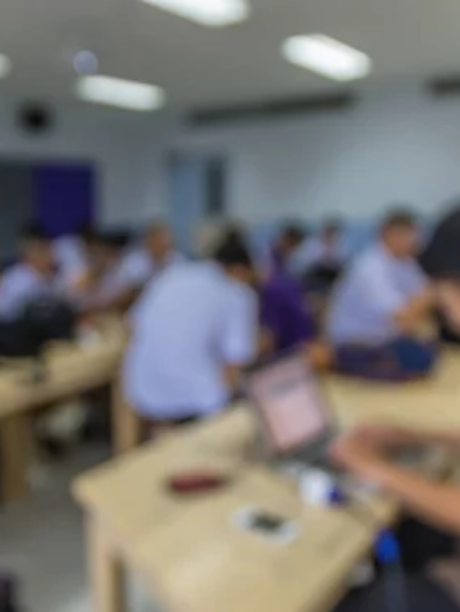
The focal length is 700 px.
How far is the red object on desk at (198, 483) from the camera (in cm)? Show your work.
Edge pixels: (166, 485), (229, 478)
Actual size ≈ 15.5 cm
Size in the image = √((229 - 166)² + (485 - 478)²) = 63 px
Depth = focal length · actual size / size in the image = 700 · 15.5 / 63 = 172.2 cm
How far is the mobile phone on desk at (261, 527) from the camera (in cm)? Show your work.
Edge pixels: (235, 512), (295, 535)
Actual size ≈ 14.2 cm
Size in the image = √((295 - 235)² + (535 - 512)²) = 64 px
Depth = focal length · actual size / size in the image = 700 · 14.2 / 64 = 155.3 cm
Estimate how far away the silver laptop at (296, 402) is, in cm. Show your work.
Edge pixels: (295, 354), (329, 465)
Actual size ≈ 33.0 cm
Size in the image = √((329 - 295)² + (465 - 354)²) = 116 px
Depth = focal length · actual size / size in the image = 700 · 33.0 / 116 = 199.1 cm
